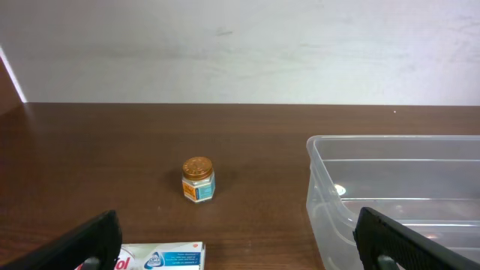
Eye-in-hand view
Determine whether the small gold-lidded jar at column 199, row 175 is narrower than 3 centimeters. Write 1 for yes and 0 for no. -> 0
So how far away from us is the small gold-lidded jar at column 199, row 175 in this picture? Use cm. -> 31.8 centimeters
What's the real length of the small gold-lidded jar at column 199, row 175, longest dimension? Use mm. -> 61 millimeters
